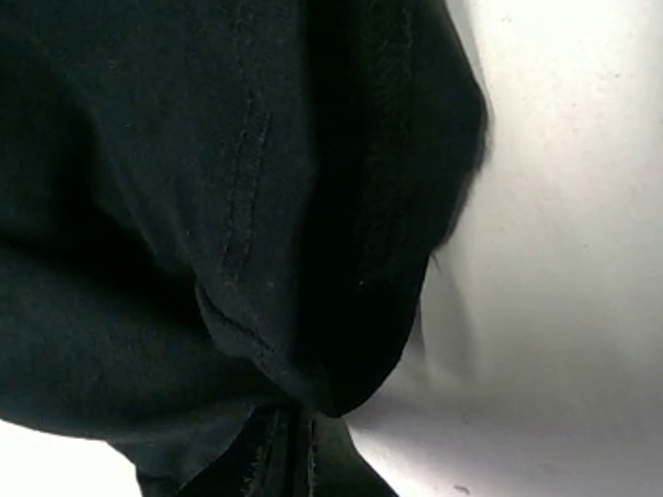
From this vantage point, how far off is the point at column 469, row 68?
The depth is 9.0 cm.

What depth does the camera see the point at column 320, row 414 at?
12.0 cm.

What's the depth of the point at column 471, row 68 in this frame?
About 9.1 cm from the camera.

Distance of the point at column 123, row 14 from the lens?
The point at column 123, row 14 sits about 11.6 cm away.

Pick the nearer of the point at column 248, row 16 and the point at column 55, row 227.
The nearer one is the point at column 248, row 16.

Roughly how far is the point at column 55, row 227 from the point at column 248, row 16 in the actual scene?
I'd say 6.9 cm.

Could you tell me how far apart the point at column 469, row 68 and the point at column 320, row 414 really are?
That's roughly 6.0 cm.

The point at column 274, row 99 — depth?
Close to 10.1 cm.

